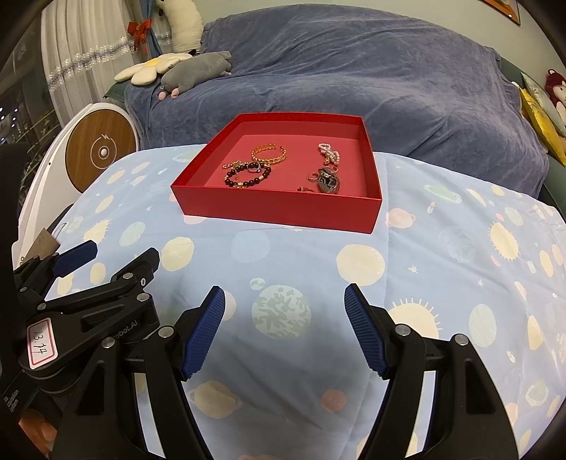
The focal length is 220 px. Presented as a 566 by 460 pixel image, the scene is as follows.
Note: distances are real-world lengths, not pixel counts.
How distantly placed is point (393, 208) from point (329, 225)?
0.308 ft

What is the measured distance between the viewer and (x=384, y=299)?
17.7cm

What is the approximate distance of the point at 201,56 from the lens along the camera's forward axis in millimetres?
865

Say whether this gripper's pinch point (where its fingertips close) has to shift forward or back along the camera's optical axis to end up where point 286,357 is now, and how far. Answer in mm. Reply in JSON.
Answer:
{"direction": "forward", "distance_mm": 23}

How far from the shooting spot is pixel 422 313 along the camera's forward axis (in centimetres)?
16.0

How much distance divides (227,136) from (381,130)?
1.880ft

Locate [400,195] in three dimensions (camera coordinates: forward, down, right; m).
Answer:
(0.262, -0.046, 0.159)

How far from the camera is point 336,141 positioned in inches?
14.70

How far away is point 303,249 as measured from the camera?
22.2 centimetres

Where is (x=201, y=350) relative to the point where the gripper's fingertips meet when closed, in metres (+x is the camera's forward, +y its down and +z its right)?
(-0.055, 0.012, -0.034)

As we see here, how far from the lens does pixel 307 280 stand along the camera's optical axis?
198 millimetres

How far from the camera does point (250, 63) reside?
3.316 feet

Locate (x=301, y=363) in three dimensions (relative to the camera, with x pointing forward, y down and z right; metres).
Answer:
(0.148, 0.106, 0.014)

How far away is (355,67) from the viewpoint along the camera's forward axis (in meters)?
0.81

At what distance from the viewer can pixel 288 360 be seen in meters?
0.15

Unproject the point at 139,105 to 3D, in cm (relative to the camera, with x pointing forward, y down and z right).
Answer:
(84.8, -67.8, -78.5)

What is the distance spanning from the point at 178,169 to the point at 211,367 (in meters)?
0.34

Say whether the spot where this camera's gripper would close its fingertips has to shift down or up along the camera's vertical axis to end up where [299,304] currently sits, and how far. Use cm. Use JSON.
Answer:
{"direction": "down", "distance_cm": 2.9}

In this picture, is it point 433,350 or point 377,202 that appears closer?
point 433,350

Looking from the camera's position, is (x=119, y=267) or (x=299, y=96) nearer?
(x=119, y=267)

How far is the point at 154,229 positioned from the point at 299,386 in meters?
0.26

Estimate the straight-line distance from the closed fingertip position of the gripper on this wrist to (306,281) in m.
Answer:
0.07

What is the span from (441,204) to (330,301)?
8.32 inches

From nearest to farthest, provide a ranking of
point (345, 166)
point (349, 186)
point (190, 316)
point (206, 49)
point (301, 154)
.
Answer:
point (190, 316) → point (349, 186) → point (345, 166) → point (301, 154) → point (206, 49)

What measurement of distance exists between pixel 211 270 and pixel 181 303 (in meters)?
0.05

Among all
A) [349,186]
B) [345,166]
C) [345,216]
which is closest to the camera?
[345,216]

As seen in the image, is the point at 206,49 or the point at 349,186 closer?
the point at 349,186
